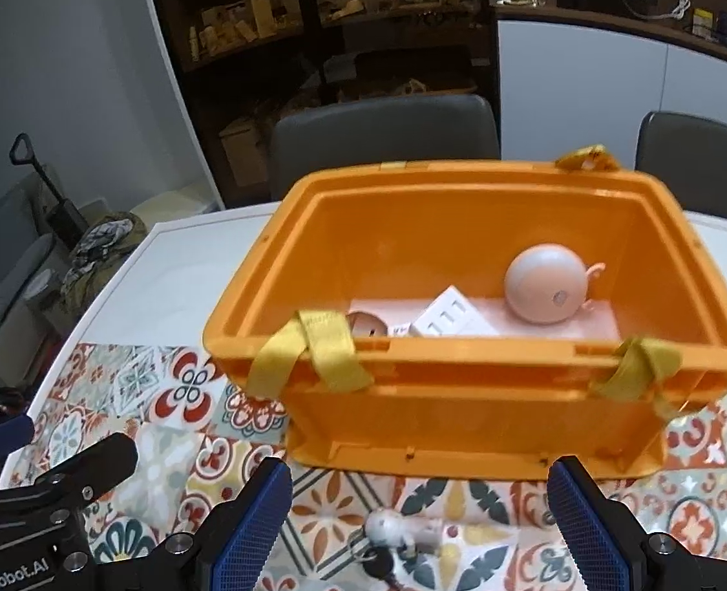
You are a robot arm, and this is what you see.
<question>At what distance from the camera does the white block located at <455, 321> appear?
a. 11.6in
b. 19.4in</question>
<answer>a.</answer>
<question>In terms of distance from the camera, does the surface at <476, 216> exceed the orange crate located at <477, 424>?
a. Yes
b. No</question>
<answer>a.</answer>
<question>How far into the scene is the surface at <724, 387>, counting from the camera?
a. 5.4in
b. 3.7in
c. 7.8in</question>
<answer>a.</answer>
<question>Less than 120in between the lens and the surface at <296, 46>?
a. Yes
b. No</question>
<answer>a.</answer>
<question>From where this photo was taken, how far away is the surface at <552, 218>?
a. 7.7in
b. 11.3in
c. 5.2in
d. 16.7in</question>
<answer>b.</answer>
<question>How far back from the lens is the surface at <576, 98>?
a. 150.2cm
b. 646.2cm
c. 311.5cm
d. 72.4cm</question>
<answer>d.</answer>
